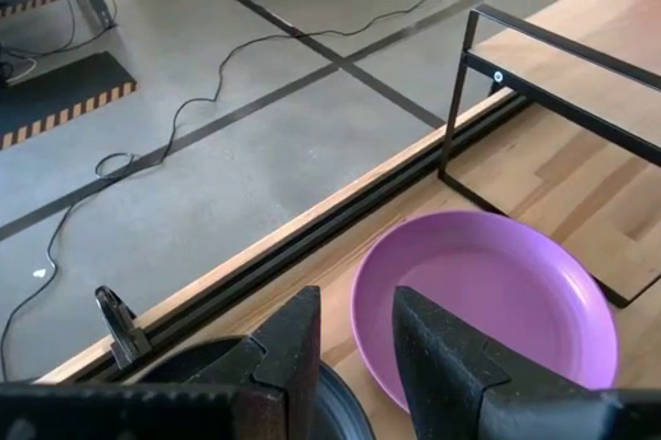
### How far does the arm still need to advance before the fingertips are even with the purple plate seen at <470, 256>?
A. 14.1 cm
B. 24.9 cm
B

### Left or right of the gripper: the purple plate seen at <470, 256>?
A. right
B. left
A

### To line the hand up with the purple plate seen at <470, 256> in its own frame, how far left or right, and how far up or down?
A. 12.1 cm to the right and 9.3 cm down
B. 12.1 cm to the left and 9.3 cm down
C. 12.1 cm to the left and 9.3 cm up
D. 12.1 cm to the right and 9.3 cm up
A

